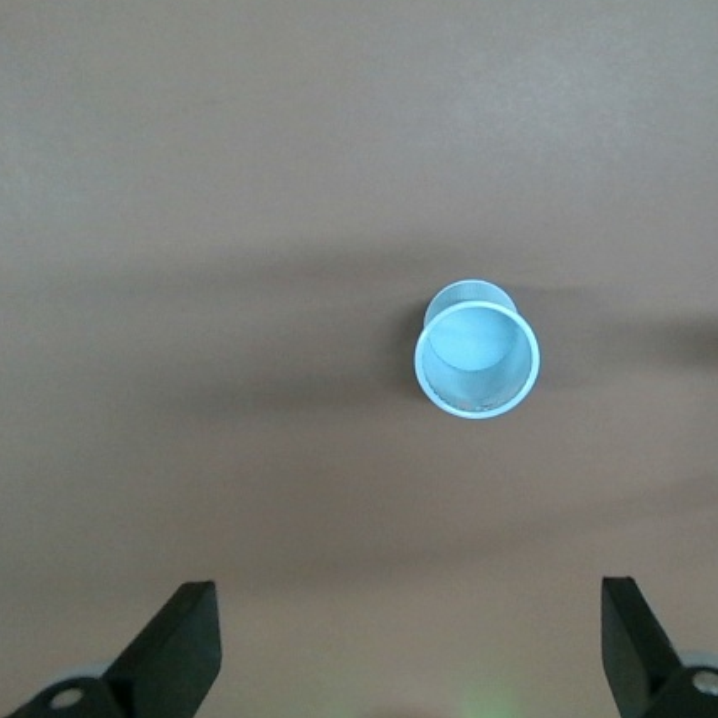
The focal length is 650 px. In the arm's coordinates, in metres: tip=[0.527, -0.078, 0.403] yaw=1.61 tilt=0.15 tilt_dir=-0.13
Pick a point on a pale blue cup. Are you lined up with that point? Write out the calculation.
Pale blue cup: at (476, 348)
Where the gripper would land: (449, 299)
Gap right in the picture ~ 0.023 m
Gap up in the picture ~ -0.042 m
Picture right, in the arm's axes = (cos(yaw), sin(yaw)) = (cos(1.61), sin(1.61)) = (-0.039, 0.999)
Picture up, in the arm's axes = (-sin(yaw), cos(yaw)) = (-0.999, -0.039)
Move = gap right * picture right + gap up * picture up = 0.023 * (-0.039, 0.999) + (-0.042) * (-0.999, -0.039) = (0.041, 0.025) m
Goal = tip + move = (0.527, -0.078) + (0.041, 0.025) = (0.568, -0.053) m
Length of the move = sqrt(0.041**2 + 0.025**2) = 0.048 m
Lined up (within 0.02 m)? 0.048 >= 0.02, so no
